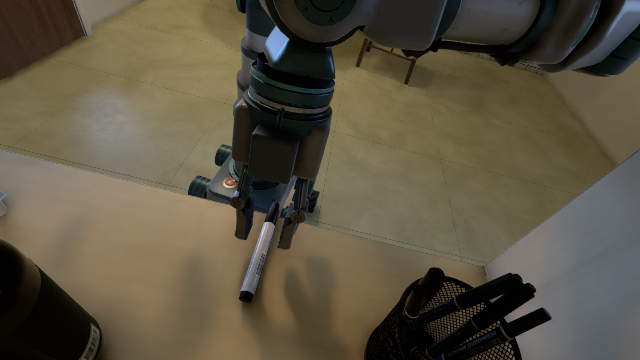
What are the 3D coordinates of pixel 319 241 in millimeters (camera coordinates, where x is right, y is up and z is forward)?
(-1, -74, 358)

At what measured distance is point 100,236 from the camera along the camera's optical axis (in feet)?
1.013

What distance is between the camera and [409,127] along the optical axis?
6.982 ft

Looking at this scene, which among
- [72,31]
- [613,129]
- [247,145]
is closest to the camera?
[247,145]

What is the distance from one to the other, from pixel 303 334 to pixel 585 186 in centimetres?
259.6

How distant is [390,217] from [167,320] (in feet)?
4.444

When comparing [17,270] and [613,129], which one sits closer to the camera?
[17,270]

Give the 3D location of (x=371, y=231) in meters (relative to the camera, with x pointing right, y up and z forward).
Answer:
(0.251, -0.251, 1.442)

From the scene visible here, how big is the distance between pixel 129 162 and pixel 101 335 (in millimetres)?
1414

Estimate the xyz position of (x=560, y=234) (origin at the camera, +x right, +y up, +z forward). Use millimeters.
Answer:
(230, -52, 283)

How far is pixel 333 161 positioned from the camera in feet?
5.658

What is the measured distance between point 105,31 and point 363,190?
2214 mm

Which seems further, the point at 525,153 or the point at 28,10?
the point at 525,153

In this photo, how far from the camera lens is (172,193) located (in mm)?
361

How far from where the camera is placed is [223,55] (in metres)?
2.280

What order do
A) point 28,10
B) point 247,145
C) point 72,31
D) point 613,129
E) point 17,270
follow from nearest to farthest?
point 17,270 → point 247,145 → point 28,10 → point 72,31 → point 613,129

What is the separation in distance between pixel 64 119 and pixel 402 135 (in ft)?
6.421

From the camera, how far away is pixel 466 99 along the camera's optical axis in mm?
2614

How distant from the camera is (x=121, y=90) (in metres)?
1.768

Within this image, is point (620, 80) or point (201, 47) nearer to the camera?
point (201, 47)

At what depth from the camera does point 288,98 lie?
19.8cm

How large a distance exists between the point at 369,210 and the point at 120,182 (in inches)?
50.49

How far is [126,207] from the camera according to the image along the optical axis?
337mm
